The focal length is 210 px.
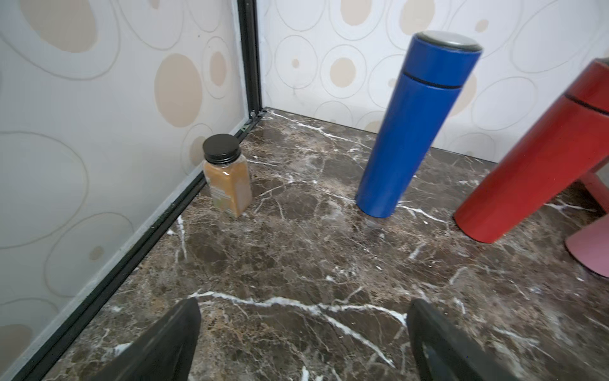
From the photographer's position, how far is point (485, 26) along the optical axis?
37.3cm

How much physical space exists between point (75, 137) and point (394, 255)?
1.325 ft

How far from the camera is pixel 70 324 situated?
0.24 m

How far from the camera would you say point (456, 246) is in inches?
12.47

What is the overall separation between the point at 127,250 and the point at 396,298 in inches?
14.98

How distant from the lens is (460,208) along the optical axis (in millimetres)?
339

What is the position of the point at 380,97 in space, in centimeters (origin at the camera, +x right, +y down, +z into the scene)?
(18.1, -20.1, 49.4)

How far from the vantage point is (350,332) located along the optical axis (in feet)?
0.76

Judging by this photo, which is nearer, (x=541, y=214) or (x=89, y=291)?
(x=89, y=291)

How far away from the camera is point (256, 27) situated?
459 mm

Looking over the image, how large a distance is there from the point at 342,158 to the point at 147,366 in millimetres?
402

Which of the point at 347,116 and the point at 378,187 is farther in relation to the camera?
the point at 347,116

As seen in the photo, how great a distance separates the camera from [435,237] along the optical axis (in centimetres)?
32.4

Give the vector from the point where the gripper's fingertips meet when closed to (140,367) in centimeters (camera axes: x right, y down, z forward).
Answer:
(-4.8, -0.2, -3.3)

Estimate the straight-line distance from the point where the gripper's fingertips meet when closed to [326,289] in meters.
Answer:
0.18

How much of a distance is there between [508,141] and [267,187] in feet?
1.78

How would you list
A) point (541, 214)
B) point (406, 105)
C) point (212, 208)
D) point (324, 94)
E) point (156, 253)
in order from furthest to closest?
point (324, 94)
point (541, 214)
point (212, 208)
point (156, 253)
point (406, 105)

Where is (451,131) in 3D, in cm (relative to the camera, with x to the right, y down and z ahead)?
(35.0, -12.8, 49.8)

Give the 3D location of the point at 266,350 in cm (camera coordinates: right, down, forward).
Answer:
(-3.5, 15.1, 21.5)

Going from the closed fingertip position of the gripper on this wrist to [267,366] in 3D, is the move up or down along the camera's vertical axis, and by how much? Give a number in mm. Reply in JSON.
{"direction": "down", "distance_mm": 110}

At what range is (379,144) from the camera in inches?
10.81

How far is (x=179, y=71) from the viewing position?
34.0cm

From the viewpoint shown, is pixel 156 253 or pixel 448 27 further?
pixel 448 27

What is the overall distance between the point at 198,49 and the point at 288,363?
44.7cm

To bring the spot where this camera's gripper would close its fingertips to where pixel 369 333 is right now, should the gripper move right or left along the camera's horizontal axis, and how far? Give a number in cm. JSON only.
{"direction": "right", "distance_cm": 7.3}

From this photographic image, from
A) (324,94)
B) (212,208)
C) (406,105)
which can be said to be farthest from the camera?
(324,94)

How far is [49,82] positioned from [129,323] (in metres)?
0.23
